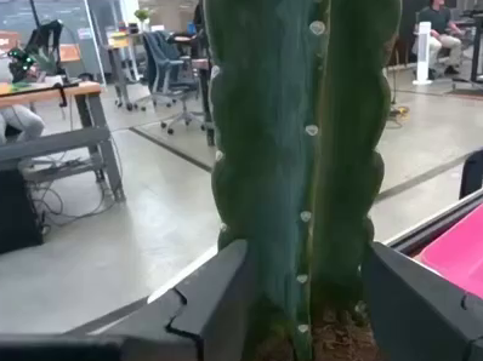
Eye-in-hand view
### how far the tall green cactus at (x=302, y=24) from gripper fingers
6.3 cm.

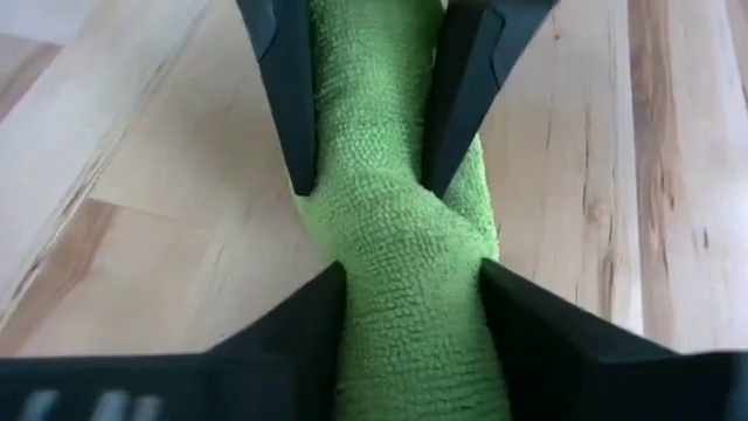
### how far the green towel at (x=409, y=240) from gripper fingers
1.7 cm.

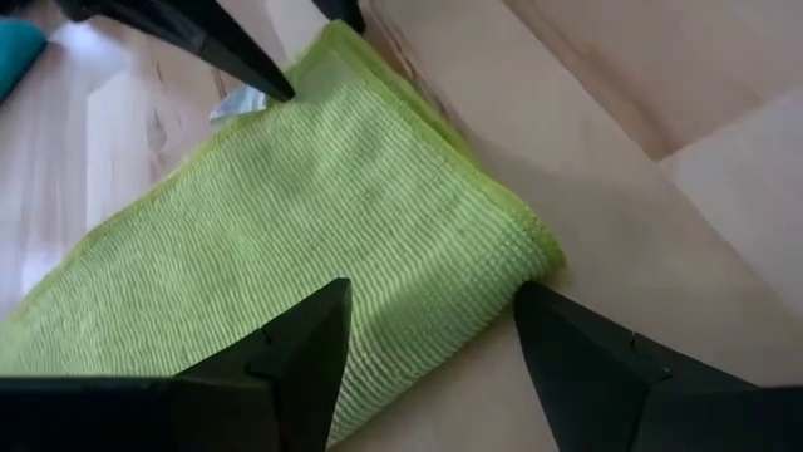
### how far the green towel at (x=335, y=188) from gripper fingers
5.8 cm.

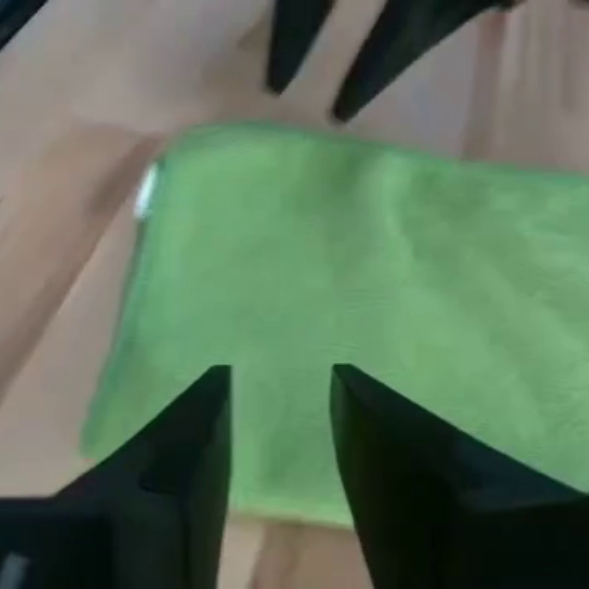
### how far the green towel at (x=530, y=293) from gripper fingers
13.3 cm.

